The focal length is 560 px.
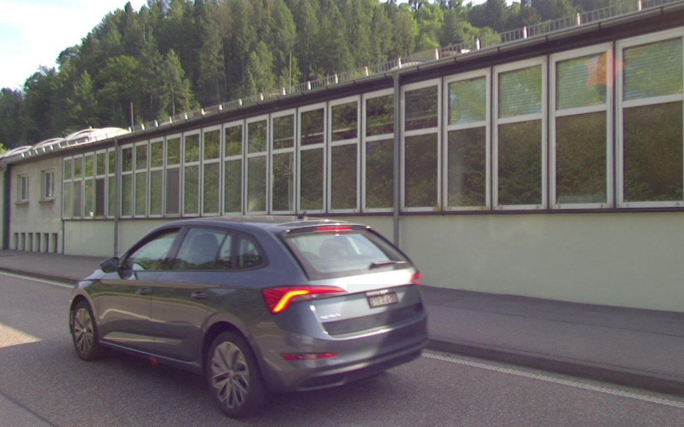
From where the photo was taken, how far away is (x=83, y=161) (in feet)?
75.6

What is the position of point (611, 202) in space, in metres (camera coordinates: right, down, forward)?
(3.92, -0.16, 7.90)

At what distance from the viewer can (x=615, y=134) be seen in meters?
7.83

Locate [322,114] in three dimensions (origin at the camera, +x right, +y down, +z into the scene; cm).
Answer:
(-49, -254, 1470)

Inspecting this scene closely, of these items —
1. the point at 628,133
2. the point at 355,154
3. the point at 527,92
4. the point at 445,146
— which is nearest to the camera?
the point at 628,133

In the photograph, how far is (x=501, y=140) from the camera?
9.21m

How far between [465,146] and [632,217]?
3364 mm

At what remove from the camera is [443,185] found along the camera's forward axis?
11699 mm

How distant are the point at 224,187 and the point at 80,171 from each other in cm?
1117

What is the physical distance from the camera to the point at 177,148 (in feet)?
63.8

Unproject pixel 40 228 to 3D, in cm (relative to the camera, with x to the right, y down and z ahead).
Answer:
(-1284, 63, 2440)

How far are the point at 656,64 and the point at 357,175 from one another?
5706mm

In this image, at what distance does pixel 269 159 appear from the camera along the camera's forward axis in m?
13.4

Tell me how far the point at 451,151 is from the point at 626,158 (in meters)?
3.12

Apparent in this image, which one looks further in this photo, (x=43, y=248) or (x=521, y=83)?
(x=43, y=248)

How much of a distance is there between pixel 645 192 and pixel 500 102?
273cm

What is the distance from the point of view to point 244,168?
16045 mm

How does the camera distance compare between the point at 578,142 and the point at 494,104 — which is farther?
the point at 494,104

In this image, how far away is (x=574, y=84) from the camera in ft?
27.5

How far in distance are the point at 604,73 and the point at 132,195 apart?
1478 cm

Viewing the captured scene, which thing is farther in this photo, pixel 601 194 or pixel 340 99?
pixel 340 99

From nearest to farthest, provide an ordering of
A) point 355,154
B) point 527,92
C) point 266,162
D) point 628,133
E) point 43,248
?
point 628,133
point 527,92
point 355,154
point 266,162
point 43,248

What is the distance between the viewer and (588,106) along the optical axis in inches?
320
